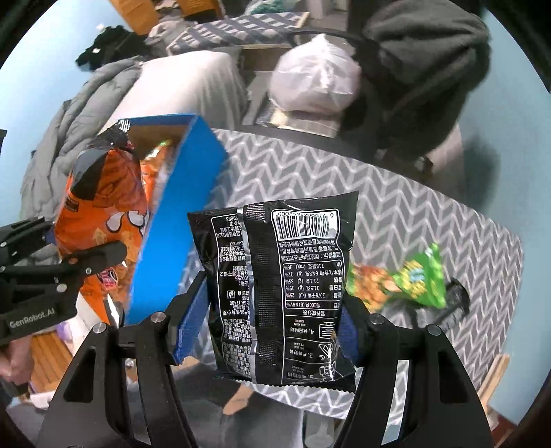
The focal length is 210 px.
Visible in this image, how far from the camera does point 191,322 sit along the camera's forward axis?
8.1cm

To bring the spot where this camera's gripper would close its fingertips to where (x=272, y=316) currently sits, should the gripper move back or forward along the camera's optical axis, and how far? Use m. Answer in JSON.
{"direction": "back", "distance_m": 0.033}

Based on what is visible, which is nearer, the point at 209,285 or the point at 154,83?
the point at 209,285

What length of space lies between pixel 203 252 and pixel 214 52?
129.2 cm

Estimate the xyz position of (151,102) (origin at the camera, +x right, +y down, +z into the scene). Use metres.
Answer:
(-0.599, -0.624, 0.849)

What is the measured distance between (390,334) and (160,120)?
0.37 m

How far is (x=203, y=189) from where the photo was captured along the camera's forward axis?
1.045ft

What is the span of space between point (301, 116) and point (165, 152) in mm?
402

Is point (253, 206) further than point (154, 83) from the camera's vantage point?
No

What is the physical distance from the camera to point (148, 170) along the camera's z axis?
11.87 inches

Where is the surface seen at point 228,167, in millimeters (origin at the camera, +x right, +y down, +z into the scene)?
(-66, -94, 348)

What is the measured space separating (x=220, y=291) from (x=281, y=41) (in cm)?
149.8

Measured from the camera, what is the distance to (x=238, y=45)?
1088 mm

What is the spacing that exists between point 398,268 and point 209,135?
0.34 metres

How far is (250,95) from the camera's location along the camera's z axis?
4.190ft

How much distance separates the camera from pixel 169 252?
27.4cm

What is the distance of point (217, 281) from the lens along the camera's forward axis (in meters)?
0.11

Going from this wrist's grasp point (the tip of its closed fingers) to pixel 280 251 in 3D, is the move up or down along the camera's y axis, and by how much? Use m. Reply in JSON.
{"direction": "up", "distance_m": 0.024}

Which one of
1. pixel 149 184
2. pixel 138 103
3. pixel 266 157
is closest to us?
pixel 149 184

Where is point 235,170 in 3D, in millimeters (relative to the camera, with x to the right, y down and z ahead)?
(-52, -88, 343)

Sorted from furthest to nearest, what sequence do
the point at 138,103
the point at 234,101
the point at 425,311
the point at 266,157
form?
the point at 234,101, the point at 138,103, the point at 266,157, the point at 425,311

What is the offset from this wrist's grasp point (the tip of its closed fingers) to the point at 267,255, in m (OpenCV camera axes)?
(-0.001, -0.021, -0.030)

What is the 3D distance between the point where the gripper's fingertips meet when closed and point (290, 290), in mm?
36

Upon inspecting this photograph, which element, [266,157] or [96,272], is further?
[266,157]

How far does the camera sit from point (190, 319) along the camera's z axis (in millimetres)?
80

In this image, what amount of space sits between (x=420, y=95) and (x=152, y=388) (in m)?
0.42

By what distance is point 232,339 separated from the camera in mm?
101
